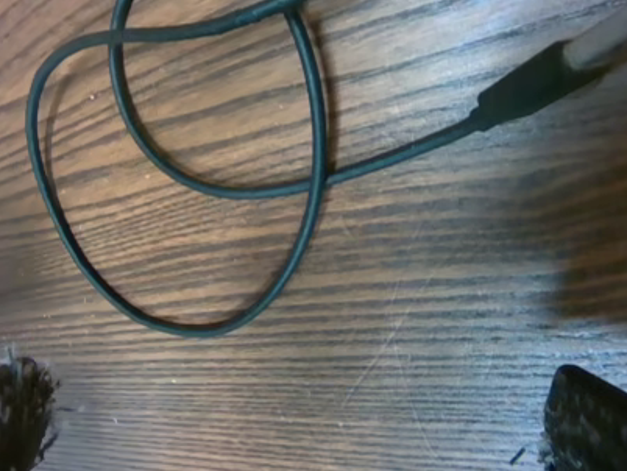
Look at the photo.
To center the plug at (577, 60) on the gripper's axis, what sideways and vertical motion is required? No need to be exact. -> It's 0.05 m right and 0.06 m up in the gripper's frame.
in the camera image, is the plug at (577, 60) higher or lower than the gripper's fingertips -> In the camera image, the plug at (577, 60) appears higher than the gripper's fingertips.
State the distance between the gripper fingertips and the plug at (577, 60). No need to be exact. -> It measures 0.08 m.
